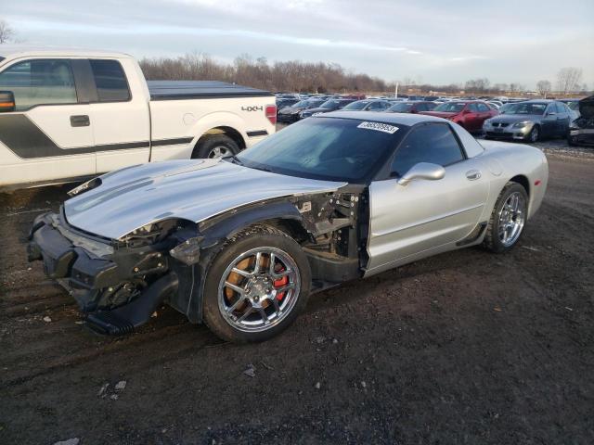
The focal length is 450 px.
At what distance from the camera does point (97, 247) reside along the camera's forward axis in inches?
108

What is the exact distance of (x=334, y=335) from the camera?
3150 mm

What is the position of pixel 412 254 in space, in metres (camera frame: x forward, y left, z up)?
(3.84, -0.98, -0.27)

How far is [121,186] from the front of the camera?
350 centimetres

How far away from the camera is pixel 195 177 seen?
138 inches

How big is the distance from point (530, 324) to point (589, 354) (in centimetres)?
45

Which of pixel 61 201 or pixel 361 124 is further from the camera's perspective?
pixel 61 201

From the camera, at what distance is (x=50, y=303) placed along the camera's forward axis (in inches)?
136

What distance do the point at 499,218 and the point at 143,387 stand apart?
3.67m

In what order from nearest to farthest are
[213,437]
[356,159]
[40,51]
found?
1. [213,437]
2. [356,159]
3. [40,51]

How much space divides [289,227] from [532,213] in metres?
3.27

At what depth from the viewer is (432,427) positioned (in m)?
2.33

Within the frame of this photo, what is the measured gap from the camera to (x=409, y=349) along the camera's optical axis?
3.01 metres

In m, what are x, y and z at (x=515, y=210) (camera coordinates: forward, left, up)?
(4.84, -2.33, 0.12)

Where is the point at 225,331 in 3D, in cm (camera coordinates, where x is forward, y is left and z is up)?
(286, 45, -69)

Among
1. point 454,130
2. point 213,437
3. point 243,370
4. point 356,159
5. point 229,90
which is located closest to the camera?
point 213,437

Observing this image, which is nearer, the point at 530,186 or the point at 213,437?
the point at 213,437

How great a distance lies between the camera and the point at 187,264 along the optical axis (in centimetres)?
260

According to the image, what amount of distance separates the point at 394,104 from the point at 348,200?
58.6 feet

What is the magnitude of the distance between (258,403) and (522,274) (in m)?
3.03

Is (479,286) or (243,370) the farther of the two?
(479,286)

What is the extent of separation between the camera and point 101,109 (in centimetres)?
583

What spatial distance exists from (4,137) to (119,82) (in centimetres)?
158
